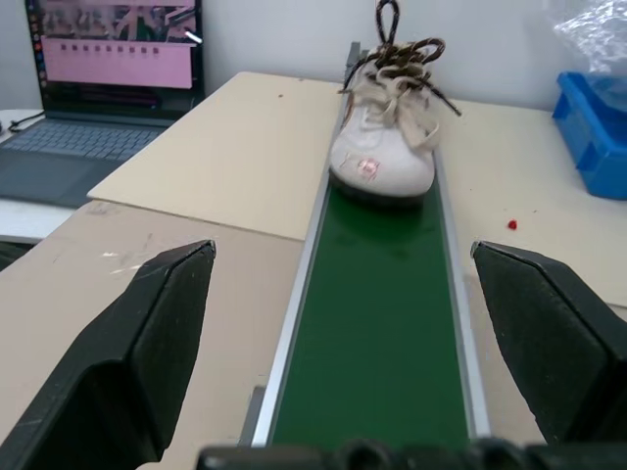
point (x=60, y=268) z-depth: 30.2 centimeters
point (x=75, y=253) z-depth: 31.7 centimeters
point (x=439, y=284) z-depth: 21.7 centimeters
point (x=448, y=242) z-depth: 24.7 centimeters
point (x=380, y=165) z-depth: 26.2 centimeters
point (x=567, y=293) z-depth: 7.0 centimeters
